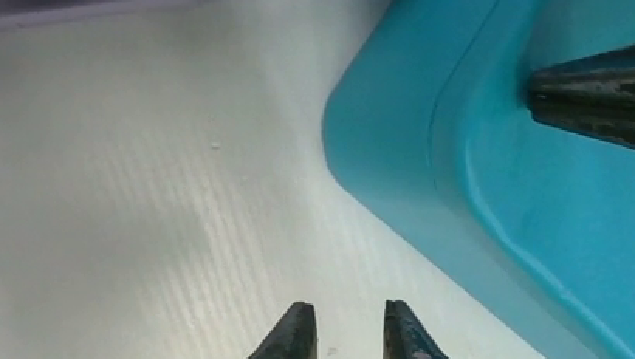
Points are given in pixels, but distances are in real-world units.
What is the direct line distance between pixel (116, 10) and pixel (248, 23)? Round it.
approximately 4 centimeters
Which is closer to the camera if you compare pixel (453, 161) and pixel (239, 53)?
pixel (453, 161)
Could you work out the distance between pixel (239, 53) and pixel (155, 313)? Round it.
approximately 8 centimeters
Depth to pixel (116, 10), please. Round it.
approximately 16 centimeters
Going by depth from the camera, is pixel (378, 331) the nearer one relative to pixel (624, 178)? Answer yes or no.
no
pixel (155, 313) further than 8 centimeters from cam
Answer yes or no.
yes
